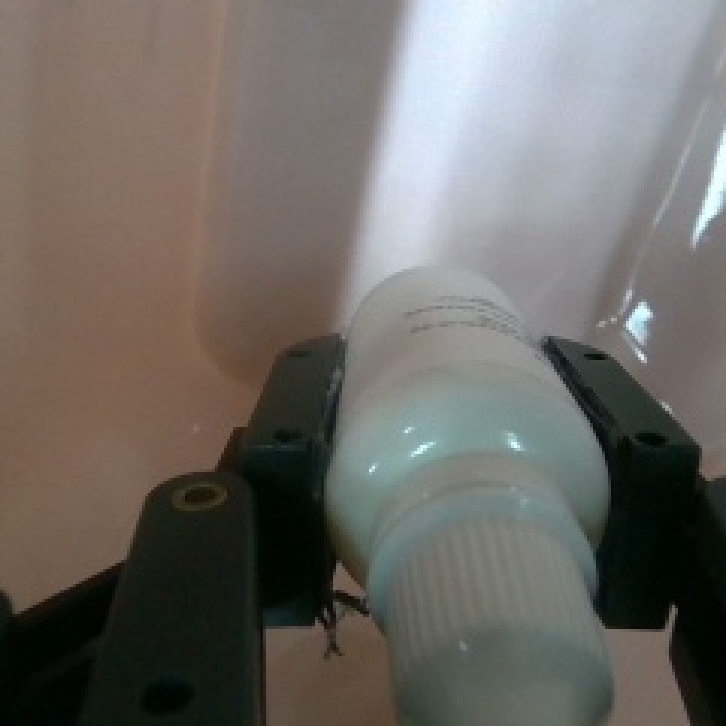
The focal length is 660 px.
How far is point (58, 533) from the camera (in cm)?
19.6
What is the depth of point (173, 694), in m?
0.049
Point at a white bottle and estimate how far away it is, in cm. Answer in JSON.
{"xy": [467, 476], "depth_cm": 6.8}
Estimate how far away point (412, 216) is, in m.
0.148
